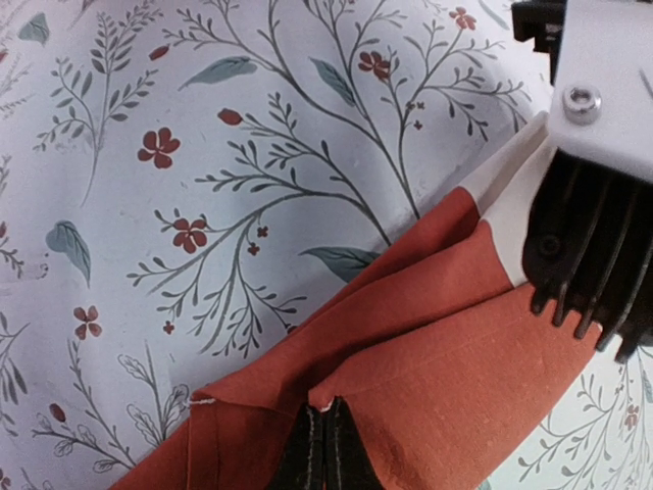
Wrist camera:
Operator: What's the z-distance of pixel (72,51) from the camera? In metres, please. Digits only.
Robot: 0.118
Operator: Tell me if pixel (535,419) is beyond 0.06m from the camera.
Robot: Yep.
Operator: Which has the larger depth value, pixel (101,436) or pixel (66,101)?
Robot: pixel (66,101)
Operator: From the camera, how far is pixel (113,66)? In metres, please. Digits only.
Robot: 0.120
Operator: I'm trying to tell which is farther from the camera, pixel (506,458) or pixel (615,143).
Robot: pixel (506,458)
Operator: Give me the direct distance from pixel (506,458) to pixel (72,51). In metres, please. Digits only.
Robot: 0.266
